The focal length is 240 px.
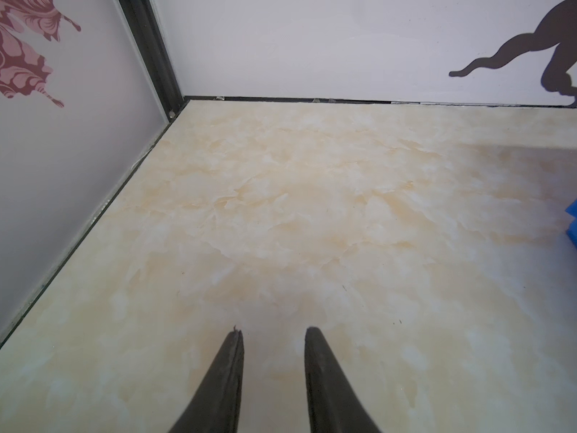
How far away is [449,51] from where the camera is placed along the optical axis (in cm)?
35.1

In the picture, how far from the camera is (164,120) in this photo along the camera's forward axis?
0.412 meters

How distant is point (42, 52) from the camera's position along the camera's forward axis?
0.772ft

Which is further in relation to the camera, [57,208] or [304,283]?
[57,208]

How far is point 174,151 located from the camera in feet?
1.053

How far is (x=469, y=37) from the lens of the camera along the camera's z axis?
1.111 ft

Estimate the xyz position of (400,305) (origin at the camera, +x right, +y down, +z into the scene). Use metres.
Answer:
(0.085, 0.063, 0.196)

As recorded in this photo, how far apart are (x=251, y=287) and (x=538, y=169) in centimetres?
32.6

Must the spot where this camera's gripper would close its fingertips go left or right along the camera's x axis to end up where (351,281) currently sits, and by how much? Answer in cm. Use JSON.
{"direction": "right", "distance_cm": 5.9}

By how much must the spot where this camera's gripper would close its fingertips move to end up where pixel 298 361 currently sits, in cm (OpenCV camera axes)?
(1.4, 4.6, 7.8)

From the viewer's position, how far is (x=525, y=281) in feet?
0.675

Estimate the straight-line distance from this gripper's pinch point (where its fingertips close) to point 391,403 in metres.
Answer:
0.114

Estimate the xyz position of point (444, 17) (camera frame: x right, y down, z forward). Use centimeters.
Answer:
(20.5, -24.6, 32.7)

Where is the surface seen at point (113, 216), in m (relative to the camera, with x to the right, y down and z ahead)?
(-0.193, 0.000, 0.253)

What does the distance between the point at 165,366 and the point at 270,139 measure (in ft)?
0.862

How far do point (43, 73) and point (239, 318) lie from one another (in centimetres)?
31.9

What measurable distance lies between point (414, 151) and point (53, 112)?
1.383 feet

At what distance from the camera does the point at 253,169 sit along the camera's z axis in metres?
0.294

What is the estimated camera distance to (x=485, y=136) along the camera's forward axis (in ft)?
1.042

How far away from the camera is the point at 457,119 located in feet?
1.118

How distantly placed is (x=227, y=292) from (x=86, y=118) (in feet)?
0.923

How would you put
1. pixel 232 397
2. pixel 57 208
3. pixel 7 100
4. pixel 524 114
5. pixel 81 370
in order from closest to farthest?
pixel 232 397 < pixel 81 370 < pixel 7 100 < pixel 57 208 < pixel 524 114

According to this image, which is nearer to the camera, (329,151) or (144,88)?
(329,151)

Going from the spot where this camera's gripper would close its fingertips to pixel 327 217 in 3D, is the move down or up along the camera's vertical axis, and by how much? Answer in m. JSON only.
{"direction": "up", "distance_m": 0.047}

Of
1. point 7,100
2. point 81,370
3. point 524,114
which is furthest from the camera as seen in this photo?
point 524,114

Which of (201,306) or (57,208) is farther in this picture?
(57,208)

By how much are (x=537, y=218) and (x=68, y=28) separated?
52.8cm
